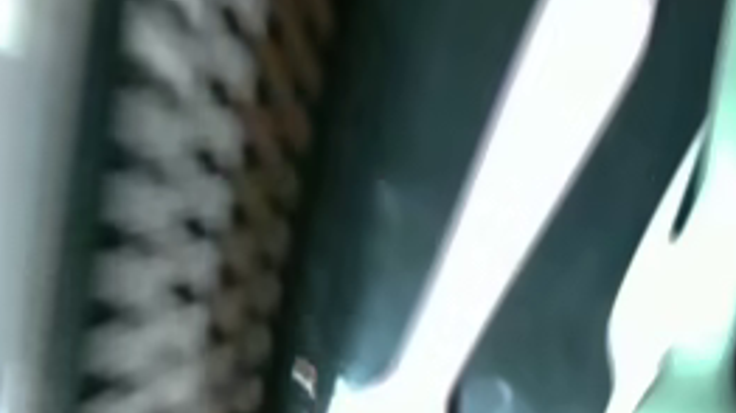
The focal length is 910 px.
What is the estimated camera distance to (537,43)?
18.7cm

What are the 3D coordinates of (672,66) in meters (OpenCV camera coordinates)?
(0.064, -0.030, 0.184)

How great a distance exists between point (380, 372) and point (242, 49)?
0.270 ft

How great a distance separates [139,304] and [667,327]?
102 mm

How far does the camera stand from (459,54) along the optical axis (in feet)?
0.645

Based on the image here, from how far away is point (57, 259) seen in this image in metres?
0.139

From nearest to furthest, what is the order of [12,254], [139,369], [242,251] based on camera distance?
[12,254] → [139,369] → [242,251]

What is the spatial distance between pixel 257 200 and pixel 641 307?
0.271 ft

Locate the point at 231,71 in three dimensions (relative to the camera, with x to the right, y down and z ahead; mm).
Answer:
(-23, -24, 169)

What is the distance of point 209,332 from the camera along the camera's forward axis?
184mm

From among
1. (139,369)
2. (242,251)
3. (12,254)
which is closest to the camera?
(12,254)

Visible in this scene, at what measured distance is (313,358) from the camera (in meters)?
0.214

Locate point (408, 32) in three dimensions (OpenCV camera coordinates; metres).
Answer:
(0.009, -0.037, 0.198)

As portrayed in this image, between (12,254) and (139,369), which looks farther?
(139,369)

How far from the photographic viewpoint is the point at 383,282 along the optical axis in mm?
209

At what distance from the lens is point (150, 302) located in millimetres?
164

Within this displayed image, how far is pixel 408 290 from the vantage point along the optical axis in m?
0.208

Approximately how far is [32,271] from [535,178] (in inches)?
3.95

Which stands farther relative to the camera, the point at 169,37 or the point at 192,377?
the point at 192,377

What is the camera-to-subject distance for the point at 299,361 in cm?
21.4

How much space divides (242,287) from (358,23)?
0.060 m

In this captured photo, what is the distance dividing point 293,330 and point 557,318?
0.059 m
